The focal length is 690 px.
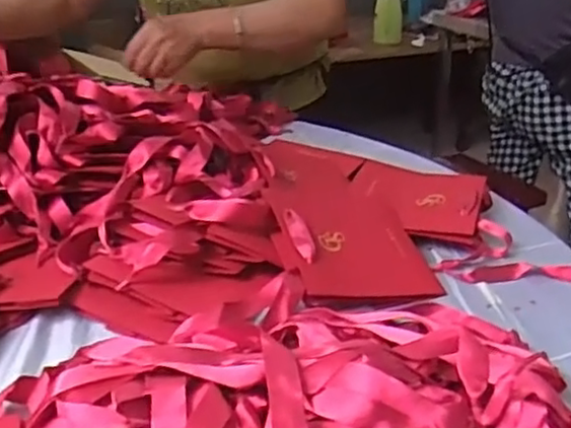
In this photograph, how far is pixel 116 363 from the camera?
1.456 ft

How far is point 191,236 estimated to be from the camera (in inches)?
23.82

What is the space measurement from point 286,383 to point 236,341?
101mm

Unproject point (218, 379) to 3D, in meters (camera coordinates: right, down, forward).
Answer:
(-0.042, 0.104, 0.431)

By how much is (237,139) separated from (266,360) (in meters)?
0.36

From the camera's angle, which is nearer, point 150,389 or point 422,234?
point 150,389

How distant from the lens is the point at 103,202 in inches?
26.70

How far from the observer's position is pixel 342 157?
84.0 centimetres

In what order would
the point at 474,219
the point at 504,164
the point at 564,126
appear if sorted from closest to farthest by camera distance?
the point at 474,219 → the point at 564,126 → the point at 504,164

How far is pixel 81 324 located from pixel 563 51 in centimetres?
132.1

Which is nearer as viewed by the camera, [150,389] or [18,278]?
[150,389]

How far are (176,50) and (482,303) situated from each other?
1.990 ft

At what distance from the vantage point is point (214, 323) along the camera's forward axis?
0.54 m

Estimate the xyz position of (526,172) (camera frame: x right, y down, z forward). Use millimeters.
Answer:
(617, -105, 1735)

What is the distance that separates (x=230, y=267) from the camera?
1.960 ft

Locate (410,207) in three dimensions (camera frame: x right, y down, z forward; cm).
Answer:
(12.9, -0.7, 70.9)

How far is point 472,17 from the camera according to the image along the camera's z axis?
234.1 cm

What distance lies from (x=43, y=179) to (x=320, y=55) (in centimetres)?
67.7

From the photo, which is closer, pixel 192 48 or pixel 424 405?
pixel 424 405

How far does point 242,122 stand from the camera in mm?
1015

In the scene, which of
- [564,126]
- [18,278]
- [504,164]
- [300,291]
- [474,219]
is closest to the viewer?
[300,291]

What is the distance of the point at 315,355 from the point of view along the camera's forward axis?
44.9 cm
